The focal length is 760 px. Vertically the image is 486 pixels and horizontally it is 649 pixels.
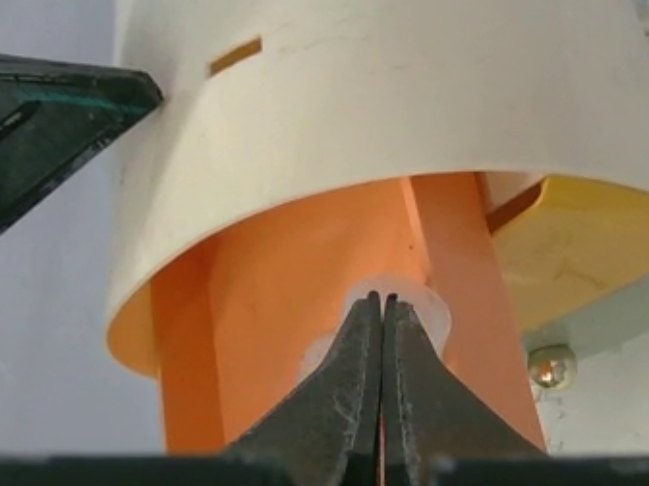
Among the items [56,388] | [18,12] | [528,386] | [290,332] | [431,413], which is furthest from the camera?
[56,388]

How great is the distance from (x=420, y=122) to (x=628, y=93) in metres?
0.09

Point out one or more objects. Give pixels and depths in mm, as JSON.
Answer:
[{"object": "case", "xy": [360, 37], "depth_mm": 218}]

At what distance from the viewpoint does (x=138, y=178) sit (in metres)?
0.26

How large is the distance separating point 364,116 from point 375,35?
1.11 inches

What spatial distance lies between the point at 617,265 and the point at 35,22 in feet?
1.46

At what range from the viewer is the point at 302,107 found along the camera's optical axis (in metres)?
0.21

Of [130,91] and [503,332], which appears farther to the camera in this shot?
[130,91]

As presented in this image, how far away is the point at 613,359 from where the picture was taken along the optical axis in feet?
1.25

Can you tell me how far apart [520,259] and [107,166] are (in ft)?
1.43

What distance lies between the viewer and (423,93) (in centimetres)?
20.8

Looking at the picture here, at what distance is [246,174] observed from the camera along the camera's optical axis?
21.4cm

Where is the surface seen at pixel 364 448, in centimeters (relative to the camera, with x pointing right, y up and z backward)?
(0.4, -2.2, -8.0)

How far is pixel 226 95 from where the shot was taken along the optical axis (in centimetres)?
23.1

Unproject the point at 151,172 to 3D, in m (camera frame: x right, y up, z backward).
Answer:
(-0.056, 0.023, -0.253)

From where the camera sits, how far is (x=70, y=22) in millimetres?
546

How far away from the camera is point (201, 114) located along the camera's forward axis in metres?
0.24

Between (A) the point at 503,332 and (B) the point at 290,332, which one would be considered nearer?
(A) the point at 503,332
